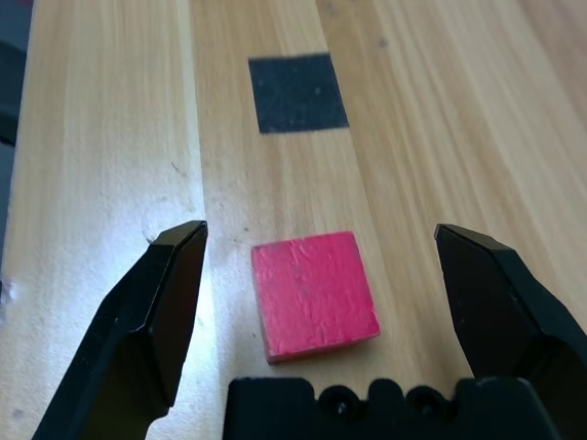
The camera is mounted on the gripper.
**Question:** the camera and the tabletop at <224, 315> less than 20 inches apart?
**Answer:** Yes.

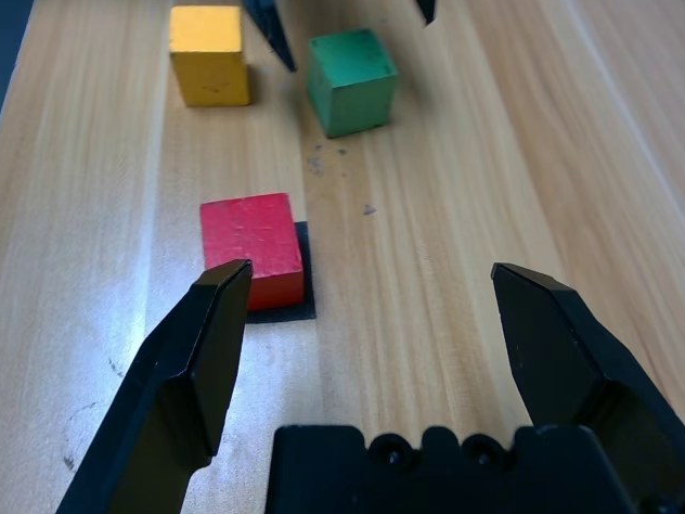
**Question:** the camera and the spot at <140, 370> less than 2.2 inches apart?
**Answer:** No.

